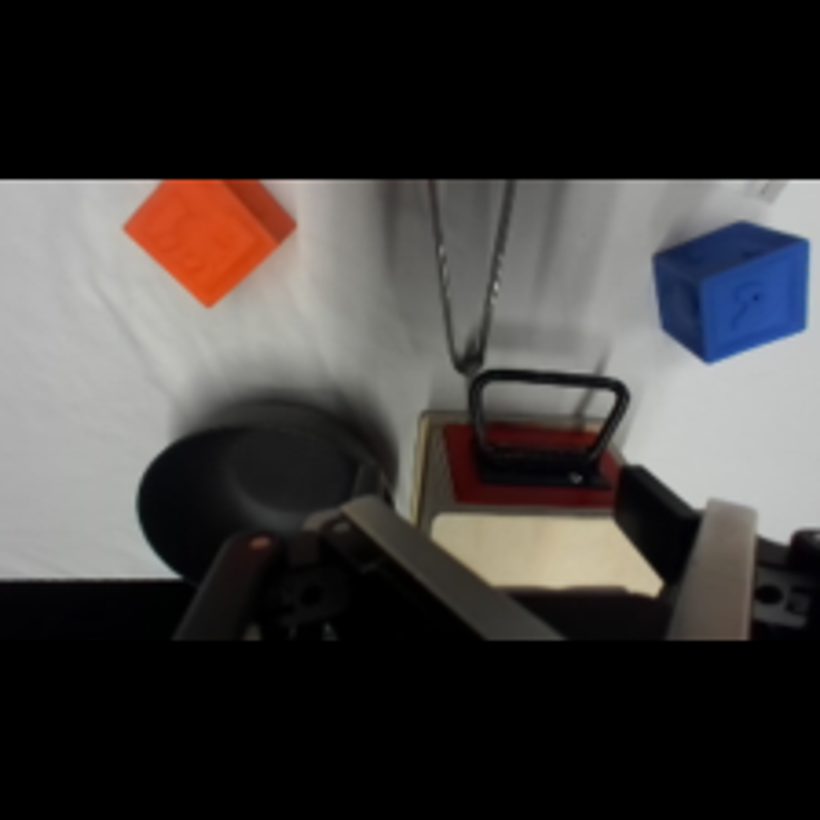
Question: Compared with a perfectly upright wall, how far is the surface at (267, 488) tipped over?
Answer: 89°

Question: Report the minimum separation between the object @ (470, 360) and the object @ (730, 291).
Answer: 9.6 cm

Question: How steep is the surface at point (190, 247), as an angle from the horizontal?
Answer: 5°

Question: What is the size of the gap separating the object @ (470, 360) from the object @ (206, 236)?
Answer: 8.3 cm

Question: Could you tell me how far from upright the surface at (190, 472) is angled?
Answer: 28°

